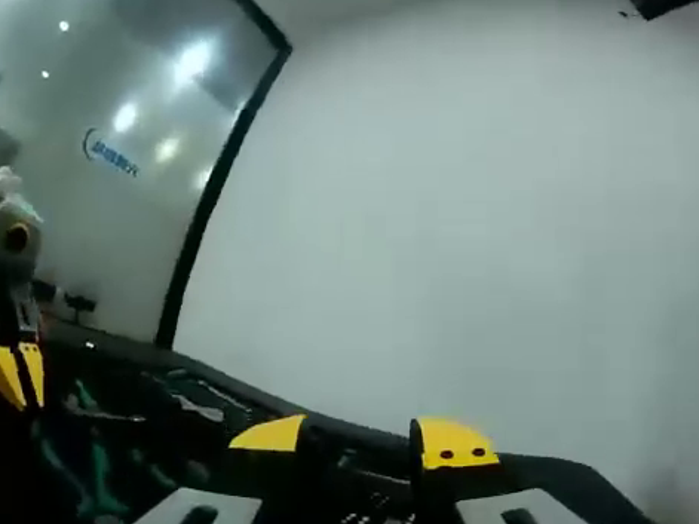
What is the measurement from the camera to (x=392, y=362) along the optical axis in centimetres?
62.3

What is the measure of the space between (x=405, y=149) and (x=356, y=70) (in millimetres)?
498

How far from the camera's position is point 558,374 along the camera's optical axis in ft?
1.525

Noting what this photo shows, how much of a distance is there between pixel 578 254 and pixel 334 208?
1.987 feet

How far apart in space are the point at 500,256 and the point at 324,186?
0.517 m

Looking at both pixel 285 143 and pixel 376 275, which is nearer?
pixel 376 275

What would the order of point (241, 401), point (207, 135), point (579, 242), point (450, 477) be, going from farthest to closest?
1. point (207, 135)
2. point (579, 242)
3. point (241, 401)
4. point (450, 477)

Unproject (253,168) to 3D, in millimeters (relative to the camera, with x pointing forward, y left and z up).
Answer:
(1072, 353, 342)

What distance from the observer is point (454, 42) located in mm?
875

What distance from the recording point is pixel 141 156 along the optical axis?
0.854 metres

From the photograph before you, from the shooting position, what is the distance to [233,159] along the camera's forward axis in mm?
1166

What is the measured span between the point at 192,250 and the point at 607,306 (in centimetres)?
124.0

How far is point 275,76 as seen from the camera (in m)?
1.302

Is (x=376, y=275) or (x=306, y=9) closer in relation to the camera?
(x=376, y=275)

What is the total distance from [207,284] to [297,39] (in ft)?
4.393

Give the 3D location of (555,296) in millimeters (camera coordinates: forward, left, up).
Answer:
(515, -402, -63)

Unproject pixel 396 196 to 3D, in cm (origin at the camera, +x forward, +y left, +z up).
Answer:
(75.4, -11.5, 16.1)

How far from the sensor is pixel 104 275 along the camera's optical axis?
77.7cm

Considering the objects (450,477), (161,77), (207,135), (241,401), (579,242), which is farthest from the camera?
(207,135)

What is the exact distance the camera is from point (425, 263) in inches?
26.20

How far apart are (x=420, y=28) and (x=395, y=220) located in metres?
0.895

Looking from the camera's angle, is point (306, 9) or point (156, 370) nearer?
point (156, 370)

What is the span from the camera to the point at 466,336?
0.574 metres
